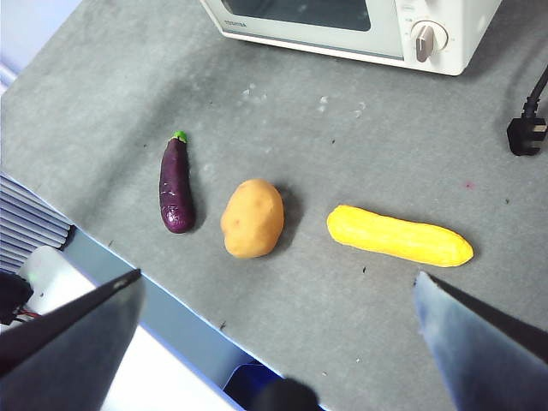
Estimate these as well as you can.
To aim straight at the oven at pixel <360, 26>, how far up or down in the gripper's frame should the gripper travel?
10.1 cm up
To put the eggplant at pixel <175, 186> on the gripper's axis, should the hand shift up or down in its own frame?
Down
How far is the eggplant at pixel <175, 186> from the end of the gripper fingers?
37.8 cm
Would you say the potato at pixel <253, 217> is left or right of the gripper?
Left
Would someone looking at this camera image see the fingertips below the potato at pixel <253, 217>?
Yes
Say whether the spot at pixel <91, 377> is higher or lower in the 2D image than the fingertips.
Lower
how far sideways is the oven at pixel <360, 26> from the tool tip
8.7 cm right
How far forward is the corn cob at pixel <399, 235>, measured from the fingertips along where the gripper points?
20.1 cm
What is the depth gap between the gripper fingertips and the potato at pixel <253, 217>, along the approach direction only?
24.7 cm
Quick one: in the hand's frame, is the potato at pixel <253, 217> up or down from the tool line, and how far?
8.3 cm down
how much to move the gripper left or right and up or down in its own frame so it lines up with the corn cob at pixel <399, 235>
10.8 cm right / 8.1 cm down
